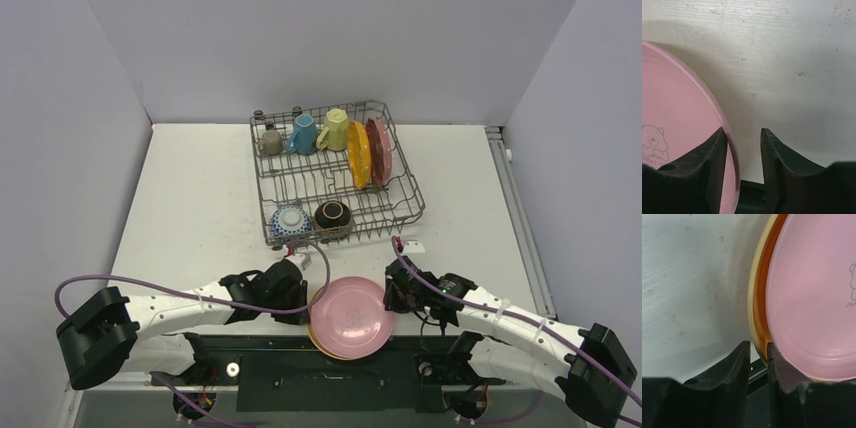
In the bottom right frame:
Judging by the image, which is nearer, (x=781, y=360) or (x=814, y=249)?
(x=781, y=360)

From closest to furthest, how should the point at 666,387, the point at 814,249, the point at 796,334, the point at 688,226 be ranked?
the point at 666,387
the point at 688,226
the point at 814,249
the point at 796,334

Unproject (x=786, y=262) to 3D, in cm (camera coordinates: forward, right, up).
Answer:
(14.2, 2.8, 4.3)

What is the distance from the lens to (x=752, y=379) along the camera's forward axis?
7.59 inches

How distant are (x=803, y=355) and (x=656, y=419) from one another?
16.7 centimetres

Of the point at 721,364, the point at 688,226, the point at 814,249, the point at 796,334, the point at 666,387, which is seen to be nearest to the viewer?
the point at 666,387

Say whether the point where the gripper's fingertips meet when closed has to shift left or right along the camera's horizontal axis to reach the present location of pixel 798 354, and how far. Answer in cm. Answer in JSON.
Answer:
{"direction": "right", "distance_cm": 4.0}

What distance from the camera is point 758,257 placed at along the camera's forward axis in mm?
128

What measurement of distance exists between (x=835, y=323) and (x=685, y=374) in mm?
144

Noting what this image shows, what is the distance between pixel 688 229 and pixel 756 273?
49 millimetres

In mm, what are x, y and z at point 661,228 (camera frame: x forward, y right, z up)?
(114, -50, 53)

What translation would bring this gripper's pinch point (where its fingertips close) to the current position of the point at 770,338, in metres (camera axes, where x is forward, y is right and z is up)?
(0.007, 0.010, 0.005)

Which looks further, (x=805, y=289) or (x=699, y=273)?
(x=805, y=289)

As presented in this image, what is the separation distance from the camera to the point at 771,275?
14.1 cm

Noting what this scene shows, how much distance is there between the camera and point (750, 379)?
19.2 cm

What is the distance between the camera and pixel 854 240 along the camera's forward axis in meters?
0.15

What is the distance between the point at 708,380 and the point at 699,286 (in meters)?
0.08

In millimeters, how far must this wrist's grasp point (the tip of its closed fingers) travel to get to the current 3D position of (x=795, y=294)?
52

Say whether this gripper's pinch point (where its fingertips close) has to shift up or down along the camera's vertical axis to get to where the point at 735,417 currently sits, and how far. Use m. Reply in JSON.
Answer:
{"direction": "down", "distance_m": 0.022}

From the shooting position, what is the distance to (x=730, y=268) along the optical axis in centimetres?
13.7

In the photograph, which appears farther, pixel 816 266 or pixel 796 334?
pixel 796 334

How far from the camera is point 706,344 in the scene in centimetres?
15.5

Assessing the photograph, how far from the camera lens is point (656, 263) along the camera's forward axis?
0.396 feet

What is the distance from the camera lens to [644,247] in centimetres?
11.5

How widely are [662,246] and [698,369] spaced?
0.313ft

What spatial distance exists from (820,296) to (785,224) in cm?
7.0

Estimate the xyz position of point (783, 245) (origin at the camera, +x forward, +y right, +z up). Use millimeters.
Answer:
(135, 24, 53)
